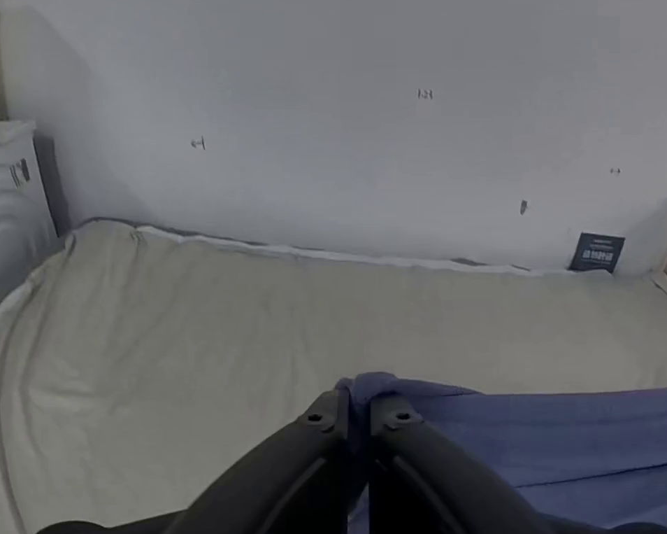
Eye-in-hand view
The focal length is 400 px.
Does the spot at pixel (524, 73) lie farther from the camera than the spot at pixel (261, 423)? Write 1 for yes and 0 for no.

1

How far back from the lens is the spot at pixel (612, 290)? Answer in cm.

It's about 100.9 centimeters away.

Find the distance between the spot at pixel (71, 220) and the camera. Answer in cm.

It's about 134.9 centimeters away.

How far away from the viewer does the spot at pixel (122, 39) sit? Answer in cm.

Estimated at 94.6 centimeters.

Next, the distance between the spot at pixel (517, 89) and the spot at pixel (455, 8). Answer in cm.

Around 26.8 centimeters, point to point.

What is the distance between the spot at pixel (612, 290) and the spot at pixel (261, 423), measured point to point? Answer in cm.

The distance is about 103.6 centimeters.

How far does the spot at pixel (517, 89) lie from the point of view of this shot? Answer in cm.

It's roughly 89.3 centimeters from the lens.

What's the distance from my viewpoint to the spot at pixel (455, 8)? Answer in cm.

Approximately 80.4 centimeters.

